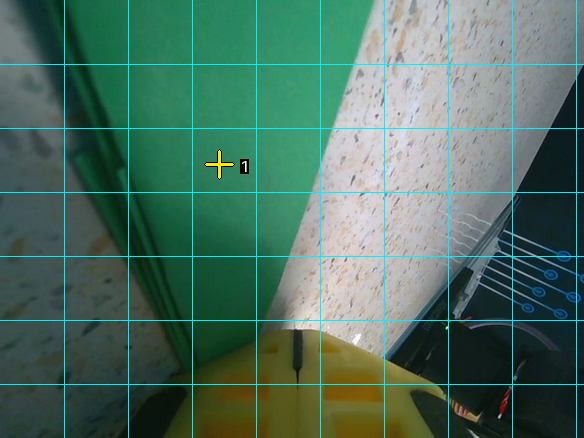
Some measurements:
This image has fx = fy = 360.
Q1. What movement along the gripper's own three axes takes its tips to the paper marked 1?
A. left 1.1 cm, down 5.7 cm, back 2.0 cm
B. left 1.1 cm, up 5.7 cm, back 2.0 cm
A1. B

